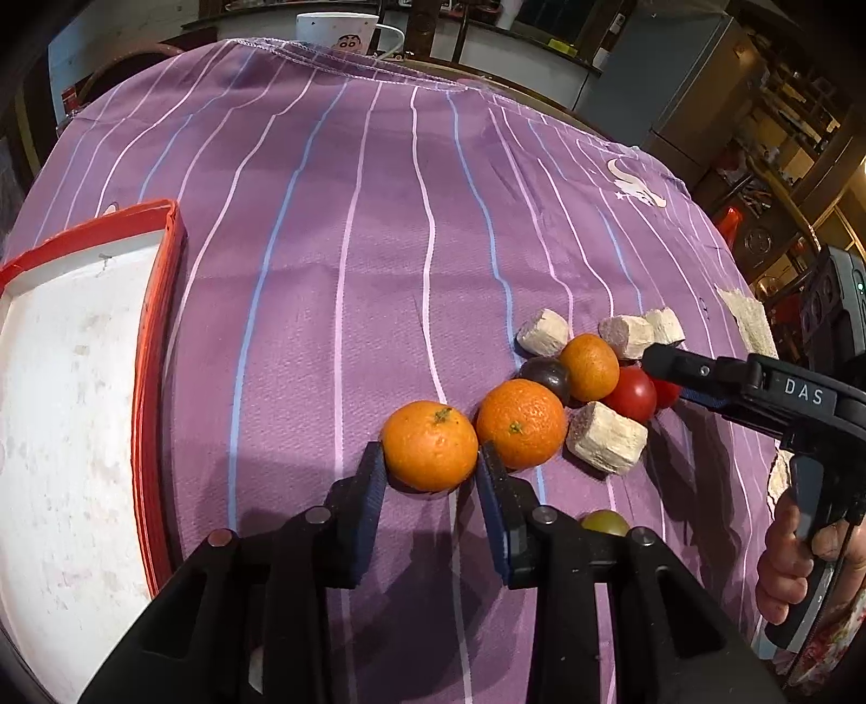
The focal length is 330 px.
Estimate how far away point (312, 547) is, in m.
0.064
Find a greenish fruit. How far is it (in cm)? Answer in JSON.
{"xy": [605, 522], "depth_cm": 11.9}
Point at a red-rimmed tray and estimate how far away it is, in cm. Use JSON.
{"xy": [162, 303], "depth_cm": 10.9}
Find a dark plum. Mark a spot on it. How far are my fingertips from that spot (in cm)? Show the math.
Where the fingertips would meet: at (430, 451), depth ≈ 13.1 cm
Dark plum: at (546, 375), depth ≈ 14.2 cm
Forward = object depth − fingertip depth = 14.2 − 13.1 = 1.1 cm
Right of the fingertips ≈ 5.2 cm
Down from the fingertips ≈ -3.0 cm
Total distance = √(forward² + right² + down²) = √(1.1² + 5.2² + (-3.0)²) = 6.1 cm
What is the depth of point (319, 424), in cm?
12.5
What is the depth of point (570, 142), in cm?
35.7
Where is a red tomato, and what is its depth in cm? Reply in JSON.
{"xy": [631, 394], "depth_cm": 14.9}
